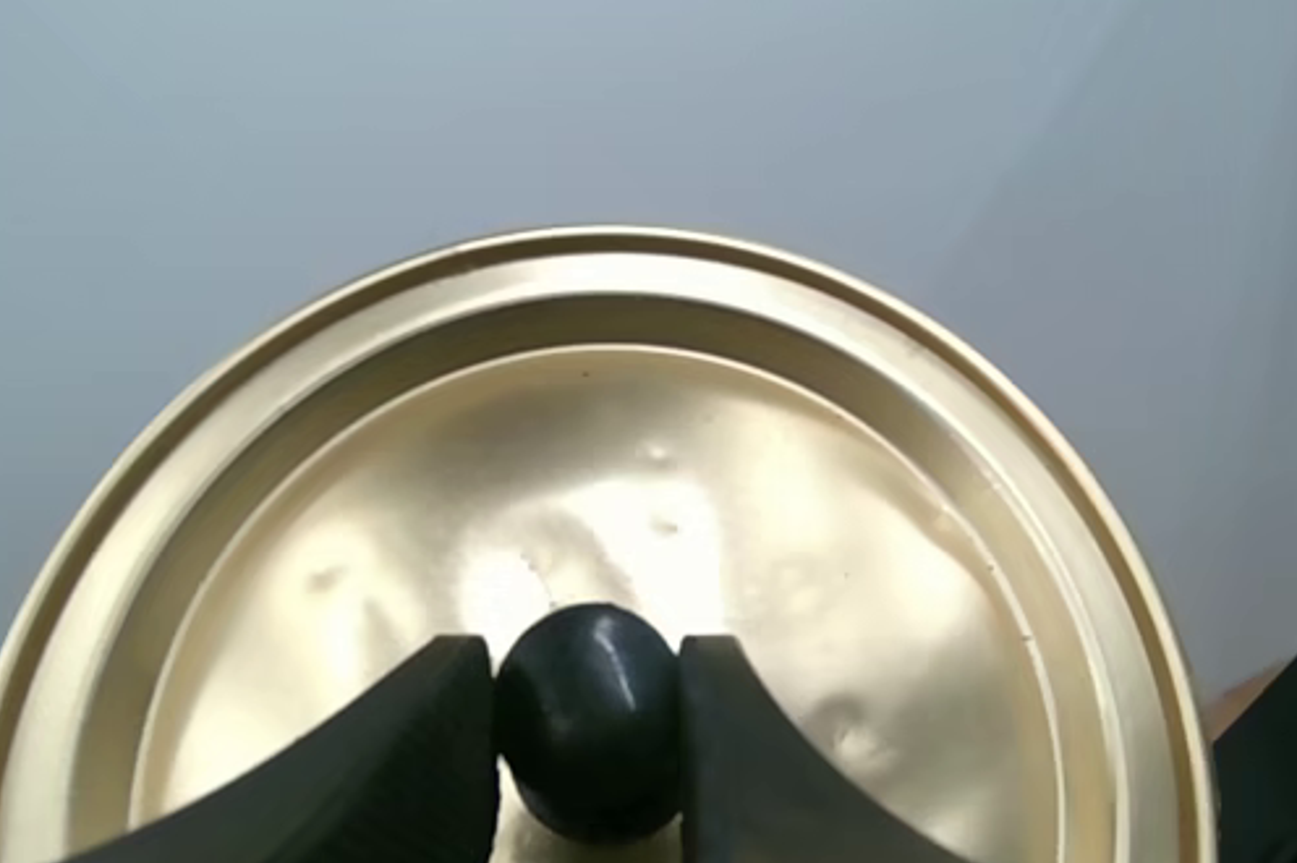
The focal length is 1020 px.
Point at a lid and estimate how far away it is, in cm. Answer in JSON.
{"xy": [696, 432], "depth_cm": 16.6}
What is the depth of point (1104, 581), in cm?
14.9
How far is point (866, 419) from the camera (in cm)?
16.5
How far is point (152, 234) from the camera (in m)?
0.39
